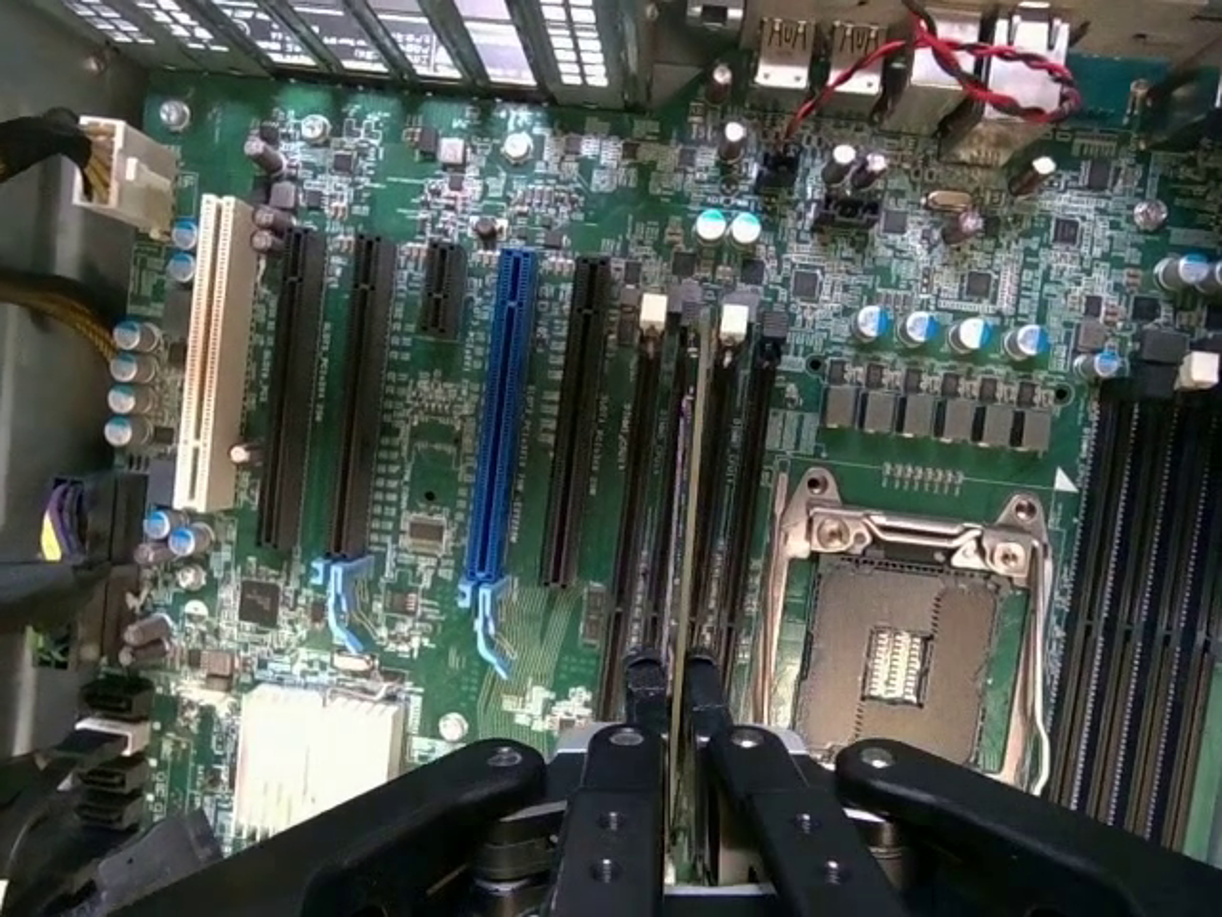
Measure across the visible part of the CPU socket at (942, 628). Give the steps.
True size ≈ 7.5 cm
Opposite edges: (763, 608), (1043, 640)
Size in the image = √((1043 − 763)² + (640 − 608)²) = 282 px
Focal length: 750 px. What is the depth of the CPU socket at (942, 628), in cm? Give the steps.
Depth = focal length × true size / size in the image = 750 × 7.5 / 282 = 19.9 cm
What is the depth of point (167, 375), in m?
0.21
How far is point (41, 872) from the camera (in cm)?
19.8
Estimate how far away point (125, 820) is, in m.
0.22
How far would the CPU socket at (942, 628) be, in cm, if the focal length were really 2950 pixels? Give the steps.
Depth = focal length × true size / size in the image = 2950 × 7.5 / 282 = 78.5 cm
